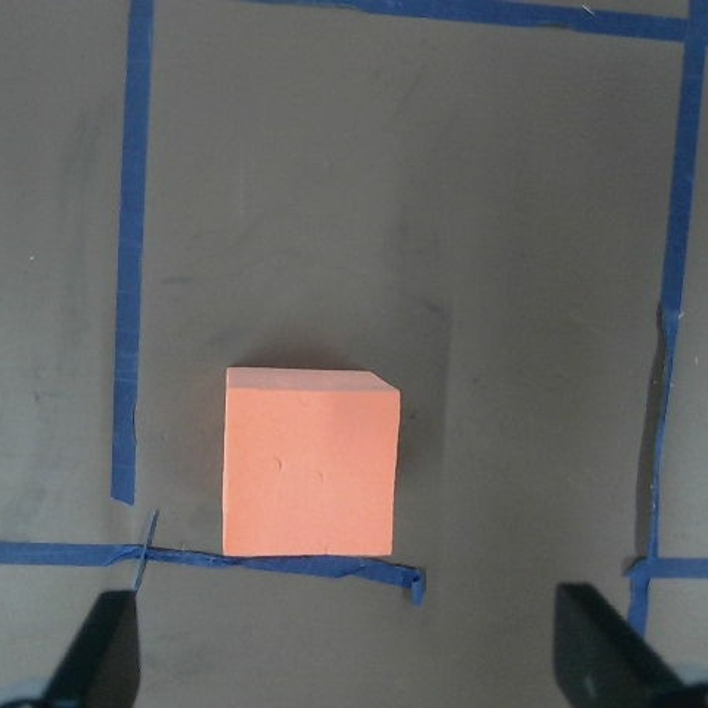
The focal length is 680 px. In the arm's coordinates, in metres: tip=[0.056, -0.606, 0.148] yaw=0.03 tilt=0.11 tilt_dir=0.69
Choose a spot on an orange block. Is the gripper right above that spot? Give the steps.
Orange block: pixel (311, 435)
Where the gripper would land: (307, 513)
Error right in the picture ≈ 0.002 m
Error up in the picture ≈ 0.027 m
Picture right, in the arm's axes = (cos(yaw), sin(yaw)) = (cos(0.03), sin(0.03)) = (1.000, 0.030)
Picture up, in the arm's axes = (-sin(yaw), cos(yaw)) = (-0.030, 1.000)
Move = error right × picture right + error up × picture up = 0.002 × (1.000, 0.030) + 0.027 × (-0.030, 1.000) = (0.001, 0.027) m
Target = tip + move = (0.056, -0.606) + (0.001, 0.027) = (0.057, -0.579) m
Length of the move = √(0.001² + 0.027²) = 0.027 m
Lined up (within 0.02 m)? 0.027 ≥ 0.02, so no
